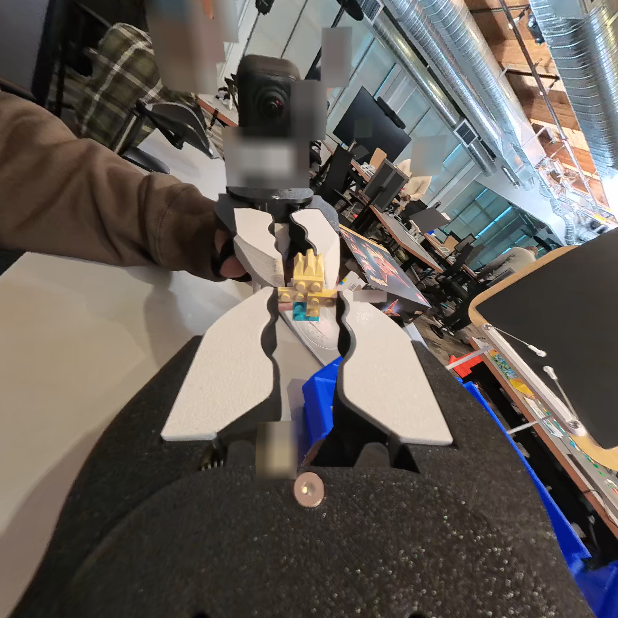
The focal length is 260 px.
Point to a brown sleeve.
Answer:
(100, 207)

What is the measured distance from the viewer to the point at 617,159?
2.893 m

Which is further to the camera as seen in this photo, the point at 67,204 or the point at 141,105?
the point at 141,105

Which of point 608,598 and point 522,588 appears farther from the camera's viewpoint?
point 608,598

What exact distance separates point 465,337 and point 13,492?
5121 mm

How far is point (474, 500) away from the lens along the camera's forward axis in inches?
2.07

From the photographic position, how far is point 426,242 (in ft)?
16.097

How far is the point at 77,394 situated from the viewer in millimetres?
200

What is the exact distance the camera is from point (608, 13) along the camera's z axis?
1.949m

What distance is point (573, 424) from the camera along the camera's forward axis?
397 mm

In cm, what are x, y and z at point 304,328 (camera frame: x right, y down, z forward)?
(-0.8, 3.2, 42.0)

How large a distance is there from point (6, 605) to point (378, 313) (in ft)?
0.761

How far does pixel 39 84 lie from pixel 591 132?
4.496 m

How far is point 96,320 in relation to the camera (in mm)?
244

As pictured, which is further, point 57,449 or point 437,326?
point 437,326

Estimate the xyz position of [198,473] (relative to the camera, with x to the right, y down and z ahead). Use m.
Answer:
(-0.024, 0.035, 0.055)

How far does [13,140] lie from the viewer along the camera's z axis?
0.233 meters

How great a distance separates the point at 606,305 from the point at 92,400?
711 millimetres
